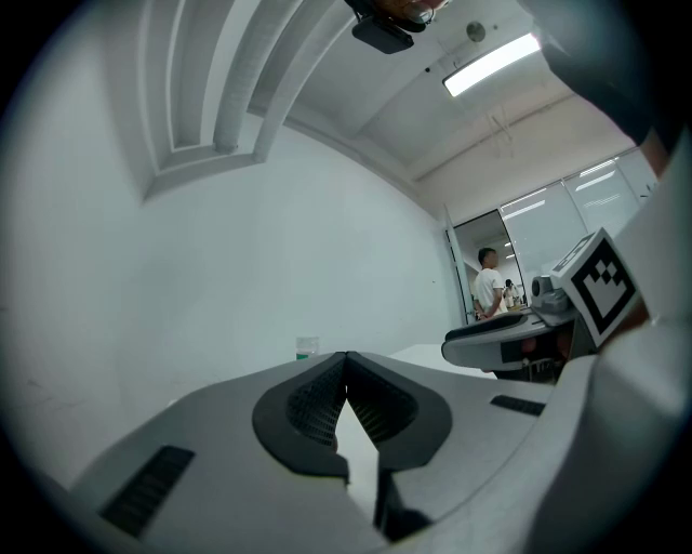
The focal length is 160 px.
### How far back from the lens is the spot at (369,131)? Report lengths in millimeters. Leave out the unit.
1872

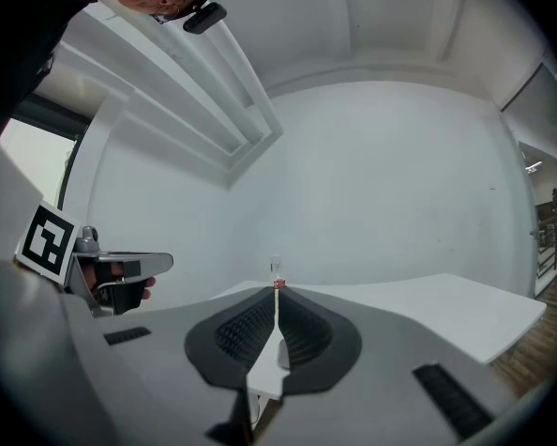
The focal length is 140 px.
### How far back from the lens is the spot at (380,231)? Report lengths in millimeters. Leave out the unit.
753

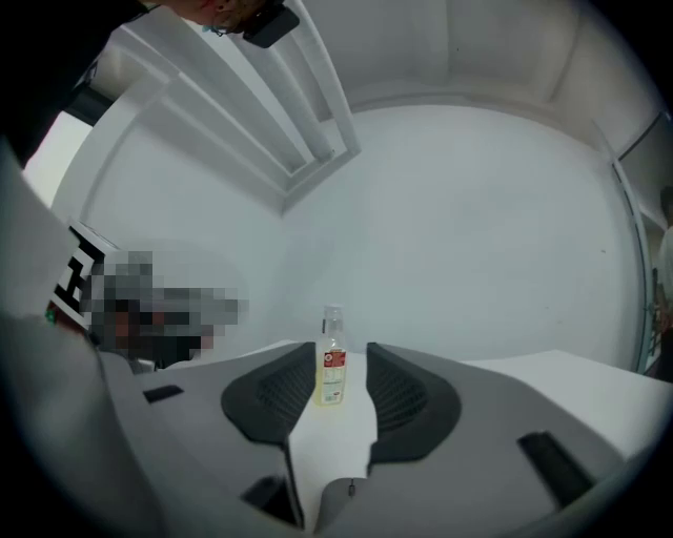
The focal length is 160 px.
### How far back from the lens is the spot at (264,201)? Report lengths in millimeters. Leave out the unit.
864

